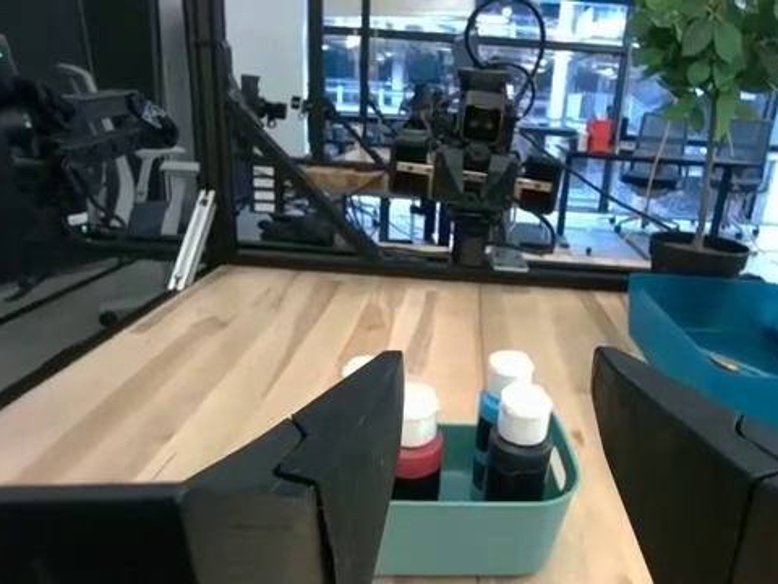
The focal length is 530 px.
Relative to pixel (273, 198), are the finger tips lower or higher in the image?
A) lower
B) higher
A) lower
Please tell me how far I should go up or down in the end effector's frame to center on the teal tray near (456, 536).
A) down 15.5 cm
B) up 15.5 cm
A) down 15.5 cm
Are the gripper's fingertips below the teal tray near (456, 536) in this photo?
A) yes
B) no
B) no
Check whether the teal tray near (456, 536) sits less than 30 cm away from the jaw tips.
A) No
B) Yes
B) Yes
